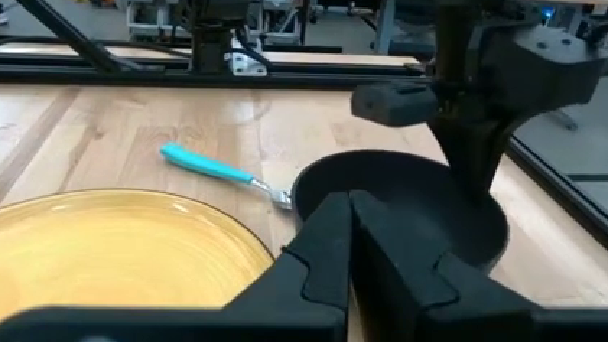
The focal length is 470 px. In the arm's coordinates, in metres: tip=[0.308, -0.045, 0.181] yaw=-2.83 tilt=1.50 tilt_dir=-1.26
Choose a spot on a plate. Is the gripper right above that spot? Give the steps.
Plate: pixel (54, 273)
Going straight down, the gripper lands: below the picture
Error right in the picture ~ -0.177 m
Error up in the picture ~ 0.168 m
Picture right, in the arm's axes = (cos(yaw), sin(yaw)) = (cos(-2.83), sin(-2.83)) = (-0.952, -0.307)
Picture up, in the arm's axes = (-sin(yaw), cos(yaw)) = (0.307, -0.952)
Move = error right * picture right + error up * picture up = -0.177 * (-0.952, -0.307) + 0.168 * (0.307, -0.952) = (0.220, -0.106) m
New position = tip + move = (0.308, -0.045) + (0.220, -0.106) = (0.528, -0.151) m
Length of the move = sqrt(0.220**2 + (-0.106)**2) = 0.244 m
Lined up (within 0.02 m)? 0.244 >= 0.02, so no
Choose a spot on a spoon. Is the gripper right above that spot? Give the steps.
Spoon: pixel (221, 171)
Going straight down, the gripper lands: below the picture
Error right in the picture ~ -0.080 m
Error up in the picture ~ 0.312 m
Picture right, in the arm's axes = (cos(yaw), sin(yaw)) = (cos(-2.83), sin(-2.83)) = (-0.952, -0.307)
Picture up, in the arm's axes = (-sin(yaw), cos(yaw)) = (0.307, -0.952)
Move = error right * picture right + error up * picture up = -0.080 * (-0.952, -0.307) + 0.312 * (0.307, -0.952) = (0.172, -0.272) m
New position = tip + move = (0.308, -0.045) + (0.172, -0.272) = (0.480, -0.317) m
Length of the move = sqrt(0.172**2 + (-0.272)**2) = 0.322 m
Lined up (within 0.02 m)? 0.322 >= 0.02, so no
